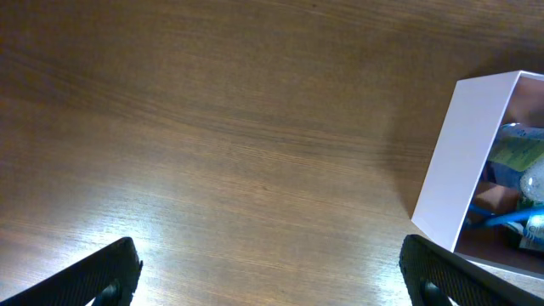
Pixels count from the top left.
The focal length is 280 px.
Prompt: Less than 200 mm between the lens and the spot at (194, 259)?
A. Yes
B. No
Response: B

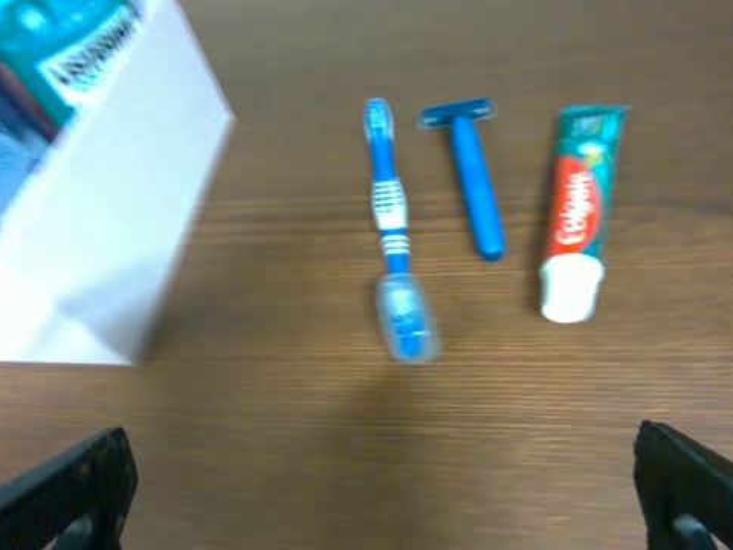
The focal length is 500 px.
Prompt: Less than 90 mm between the lens and the spot at (448, 472)?
A. No
B. Yes
Response: A

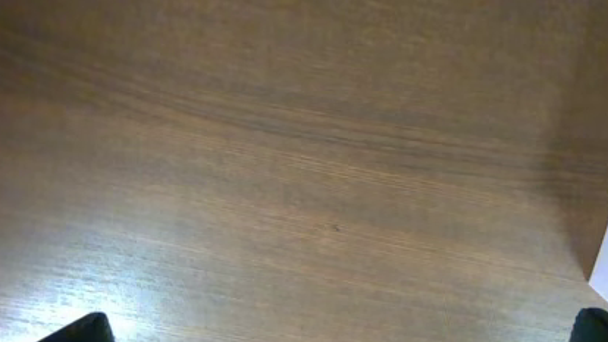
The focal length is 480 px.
Prompt: Less than 900 mm between the lens and the spot at (75, 270)?
A. Yes
B. No
Response: A

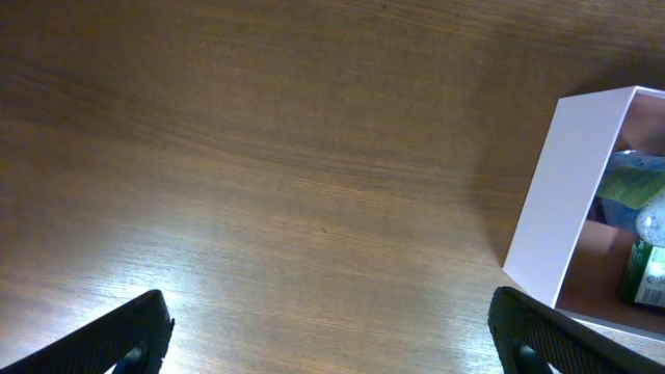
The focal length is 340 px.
Prompt: Less than 730 mm between the lens and the spot at (640, 27)?
A. Yes
B. No
Response: A

